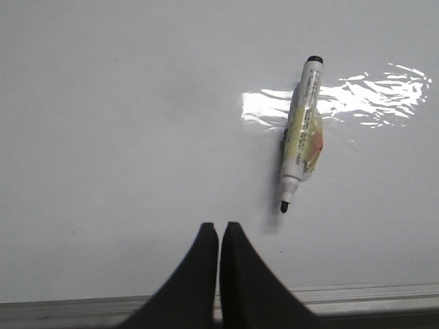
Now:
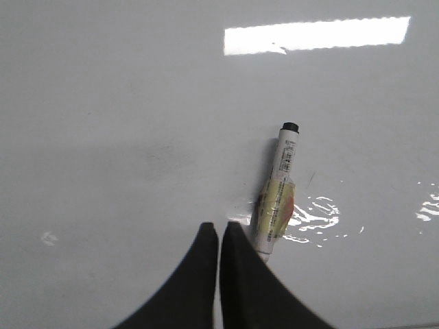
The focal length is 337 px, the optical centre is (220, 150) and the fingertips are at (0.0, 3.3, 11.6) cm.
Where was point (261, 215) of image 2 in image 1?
[287, 142]
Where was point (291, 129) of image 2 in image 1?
[316, 60]
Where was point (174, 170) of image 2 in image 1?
[196, 109]
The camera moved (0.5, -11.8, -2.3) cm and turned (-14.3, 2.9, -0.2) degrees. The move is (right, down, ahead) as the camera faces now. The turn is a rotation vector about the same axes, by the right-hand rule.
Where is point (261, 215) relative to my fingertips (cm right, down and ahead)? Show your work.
Same point in image 1: (287, 142)
Lens distortion: small
Corrected for the turn = (287, 142) rotated by (14.3, -2.9, 0.2) degrees = (272, 56)
Disparity in y = 56 - 215 = -159 px
Pixels from centre = 56 - 150 = -94 px
Depth = (focal length * move down - pixels from centre * move ahead) / disparity = (337 * (-11.8) - (-94) * (-2.3)) / (-159) = (-3976.6 - 216.2) / (-159) = -4192.8 / (-159) = 26.4 cm
Right of the camera = (x - centre x) * depth / focal length = (261 - 220) * 26.4 / 337 = 3.2 cm
Down from the camera = (y - centre y) * depth / focal length = (215 - 150) * 26.4 / 337 = 5.1 cm
From the fingertips = (right, down, depth) - fingertips = (3.2, 5.1, 26.4) - (0.0, 3.3, 11.6) = (3.2, 1.8, 14.8) cm
If I closed now, would that point be between the fingertips? no
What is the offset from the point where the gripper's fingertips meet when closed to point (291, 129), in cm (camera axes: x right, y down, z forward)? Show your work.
Same point in image 1: (316, 60)
Lens distortion: small
Corrected for the turn = (316, 60) rotated by (14.3, -2.9, 0.2) degrees = (307, -36)
Disparity in y = -36 - 129 = -165 px
Pixels from centre = -36 - 150 = -186 px
Depth = (focal length * move down - pixels from centre * move ahead) / disparity = (337 * (-11.8) - (-186) * (-2.3)) / (-165) = (-3976.6 - 427.8) / (-165) = -4404.4 / (-165) = 26.7 cm
Right of the camera = (x - centre x) * depth / focal length = (291 - 220) * 26.7 / 337 = 5.6 cm
Down from the camera = (y - centre y) * depth / focal length = (129 - 150) * 26.7 / 337 = -1.7 cm
From the fingertips = (right, down, depth) - fingertips = (5.6, -1.7, 26.7) - (0.0, 3.3, 11.6) = (5.6, -5.0, 15.1) cm
If I closed now, would that point be between the fingertips? no
